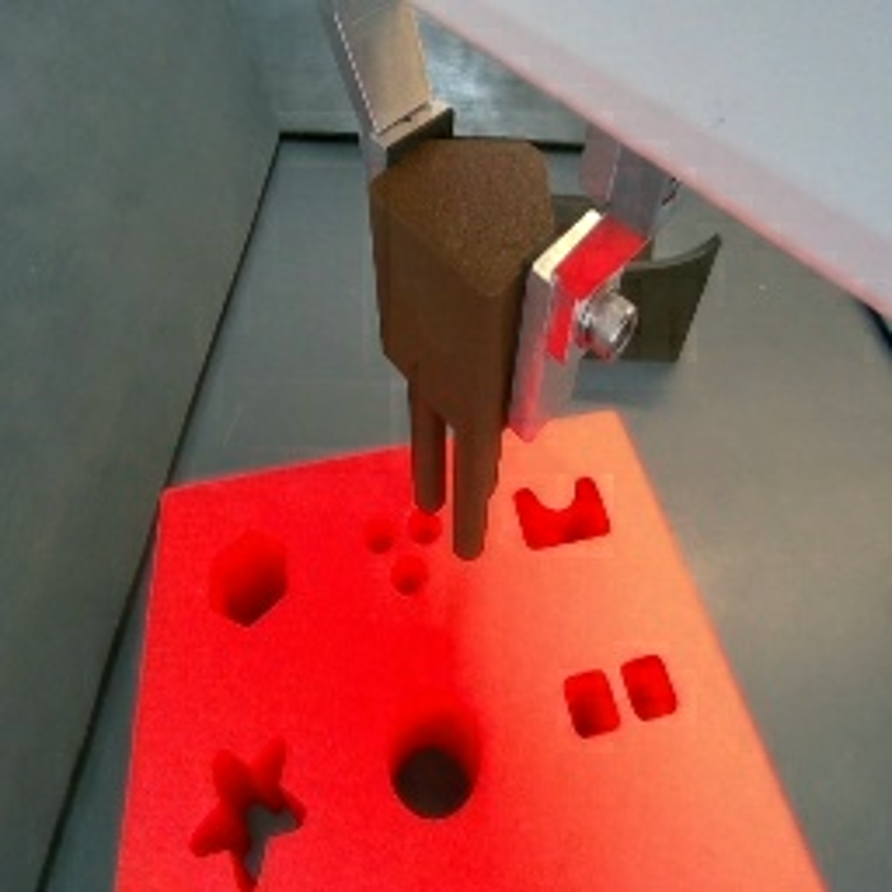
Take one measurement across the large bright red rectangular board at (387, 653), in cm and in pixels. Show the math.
Physical size ≈ 23.0 cm
Edges: (148, 653), (719, 653)
Apparent size = 719 - 148 = 571 px
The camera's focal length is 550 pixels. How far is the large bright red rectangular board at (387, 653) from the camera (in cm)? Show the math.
Distance = focal length * physical size / apparent size = 550 * 23.0 / 571 = 22.2 cm
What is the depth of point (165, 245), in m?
0.361
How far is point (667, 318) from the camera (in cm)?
36.4
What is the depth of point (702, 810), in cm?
19.1
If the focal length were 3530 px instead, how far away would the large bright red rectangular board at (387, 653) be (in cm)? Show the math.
Distance = focal length * physical size / apparent size = 3530 * 23.0 / 571 = 142.2 cm
